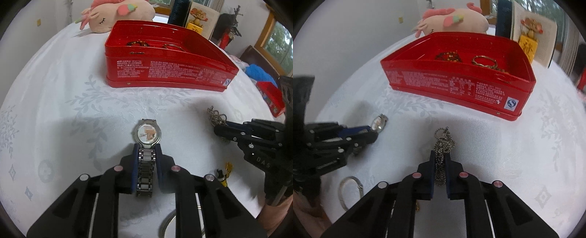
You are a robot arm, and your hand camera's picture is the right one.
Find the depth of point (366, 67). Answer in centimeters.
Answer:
Approximately 37.8 centimeters.
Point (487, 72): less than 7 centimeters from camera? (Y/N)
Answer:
N.
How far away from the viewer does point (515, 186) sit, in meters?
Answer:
0.089 meters or so.
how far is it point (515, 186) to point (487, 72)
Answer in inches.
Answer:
Somewhere around 5.1 inches.
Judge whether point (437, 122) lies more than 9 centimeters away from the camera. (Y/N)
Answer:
Y.
